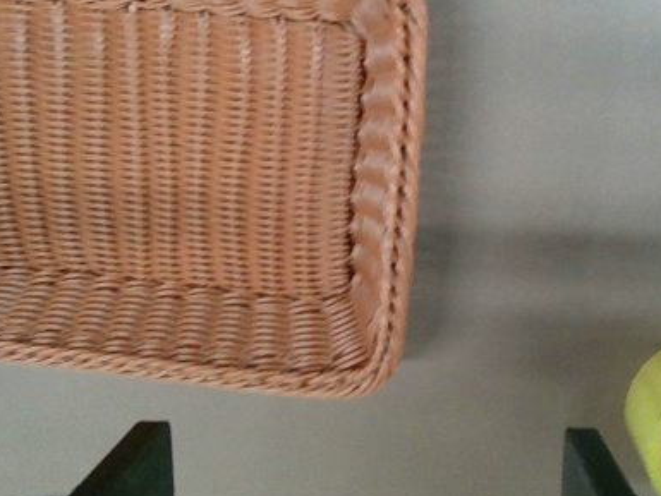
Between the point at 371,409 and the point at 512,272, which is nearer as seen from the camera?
the point at 512,272

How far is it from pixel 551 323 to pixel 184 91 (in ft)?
0.899

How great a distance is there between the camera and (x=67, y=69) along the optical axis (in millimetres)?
412

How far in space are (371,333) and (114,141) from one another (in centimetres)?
19.7

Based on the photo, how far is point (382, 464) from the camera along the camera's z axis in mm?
484

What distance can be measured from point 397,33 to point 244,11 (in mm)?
103

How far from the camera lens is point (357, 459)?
1.594ft

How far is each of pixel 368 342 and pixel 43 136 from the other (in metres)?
0.237

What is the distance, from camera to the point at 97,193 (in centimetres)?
43.8

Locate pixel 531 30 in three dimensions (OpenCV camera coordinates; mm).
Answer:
(116, -126, 367)

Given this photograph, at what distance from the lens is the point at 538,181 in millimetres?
397

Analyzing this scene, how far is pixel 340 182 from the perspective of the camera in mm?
407

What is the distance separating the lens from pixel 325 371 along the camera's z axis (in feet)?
1.306

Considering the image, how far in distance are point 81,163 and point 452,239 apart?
0.237 metres

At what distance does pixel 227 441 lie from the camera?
0.497 metres

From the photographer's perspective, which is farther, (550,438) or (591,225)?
(550,438)

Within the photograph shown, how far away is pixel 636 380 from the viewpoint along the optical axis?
16.93 inches

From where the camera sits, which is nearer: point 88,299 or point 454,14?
point 454,14

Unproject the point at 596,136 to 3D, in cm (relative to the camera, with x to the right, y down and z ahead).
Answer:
(16.0, -6.7, 38.2)

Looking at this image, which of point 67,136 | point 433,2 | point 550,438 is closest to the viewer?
point 433,2

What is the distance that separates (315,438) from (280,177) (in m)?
0.193

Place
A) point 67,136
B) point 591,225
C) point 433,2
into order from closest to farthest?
point 433,2 → point 591,225 → point 67,136

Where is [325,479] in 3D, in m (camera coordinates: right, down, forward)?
(-0.002, 0.168, 0.496)
